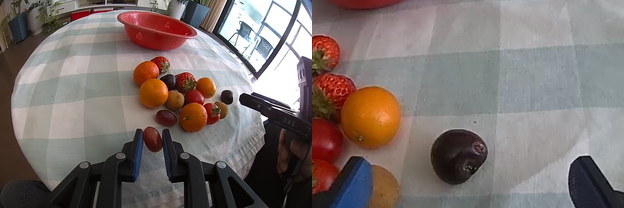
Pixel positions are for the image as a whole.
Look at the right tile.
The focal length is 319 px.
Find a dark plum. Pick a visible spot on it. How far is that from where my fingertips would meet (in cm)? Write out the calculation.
Where the fingertips would meet: at (471, 165), depth ≈ 12.9 cm
Dark plum: at (458, 156), depth ≈ 15.7 cm
Forward = object depth − fingertip depth = 15.7 − 12.9 = 2.8 cm
Right of the fingertips ≈ -0.6 cm
Down from the fingertips ≈ 0.3 cm
Straight-line distance = √(forward² + right² + down²) = √(2.8² + (-0.6)² + 0.3²) = 2.9 cm
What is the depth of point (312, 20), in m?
0.30
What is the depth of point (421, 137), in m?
0.19
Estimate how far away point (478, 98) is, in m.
0.20
